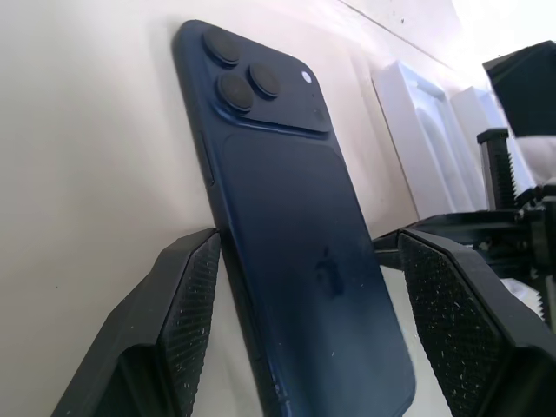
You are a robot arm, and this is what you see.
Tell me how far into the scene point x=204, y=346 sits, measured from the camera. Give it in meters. 0.08 meters
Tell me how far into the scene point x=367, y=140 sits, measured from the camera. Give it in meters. 0.22 meters
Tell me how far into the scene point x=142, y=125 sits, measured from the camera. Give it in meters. 0.11 meters
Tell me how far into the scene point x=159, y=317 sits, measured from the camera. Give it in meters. 0.06 meters
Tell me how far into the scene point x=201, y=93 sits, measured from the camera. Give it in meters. 0.12 meters
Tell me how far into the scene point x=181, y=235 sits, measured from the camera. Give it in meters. 0.10 meters
